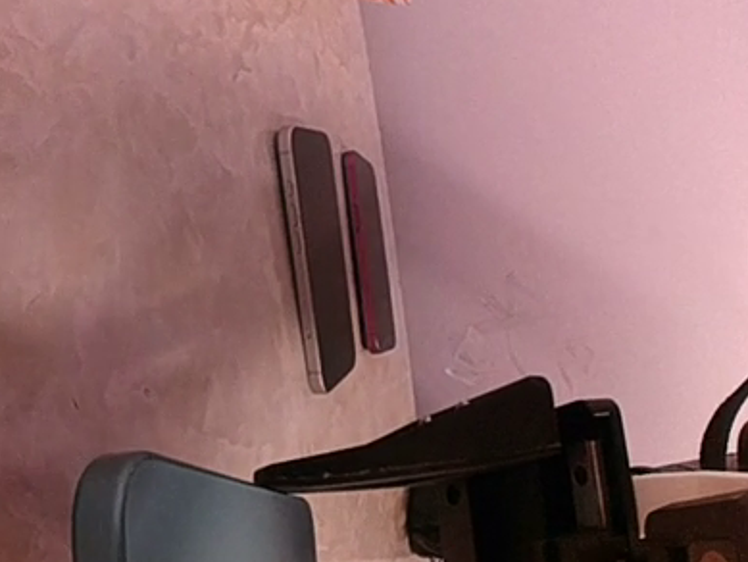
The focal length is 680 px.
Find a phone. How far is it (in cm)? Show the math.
Position in the image: (304, 149)
Edges: (301, 127), (336, 383)
Size in pixels = √((336 − 301)² + (383 − 127)²) = 258 px
Actual size ≈ 14.5 cm
Depth = focal length × actual size / size in pixels = 680 × 14.5 / 258 = 38.2 cm
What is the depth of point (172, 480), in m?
0.097
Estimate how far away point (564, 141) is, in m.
0.624
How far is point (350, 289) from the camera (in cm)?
45.7
